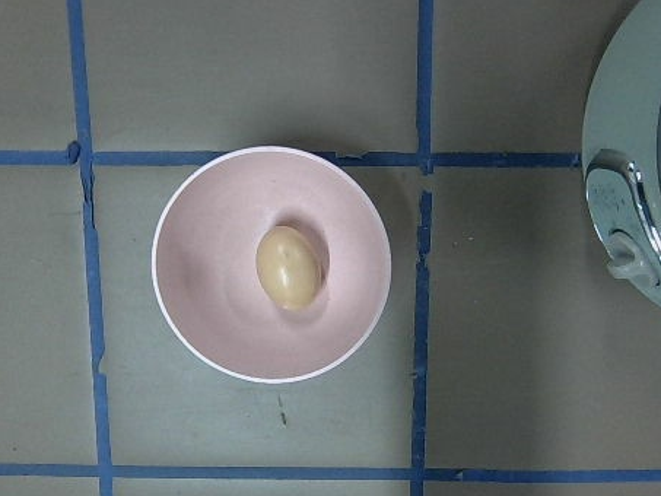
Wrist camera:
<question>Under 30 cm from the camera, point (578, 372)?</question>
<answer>No</answer>
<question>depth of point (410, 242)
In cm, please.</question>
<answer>The depth is 48.0 cm.</answer>
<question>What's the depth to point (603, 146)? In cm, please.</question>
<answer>Somewhere near 40.3 cm.</answer>
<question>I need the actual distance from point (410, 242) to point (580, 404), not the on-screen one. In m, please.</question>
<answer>About 0.175 m.</answer>
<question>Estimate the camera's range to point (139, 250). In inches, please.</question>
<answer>Around 19.3 in.</answer>
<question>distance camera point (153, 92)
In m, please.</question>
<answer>Estimated at 0.474 m.</answer>
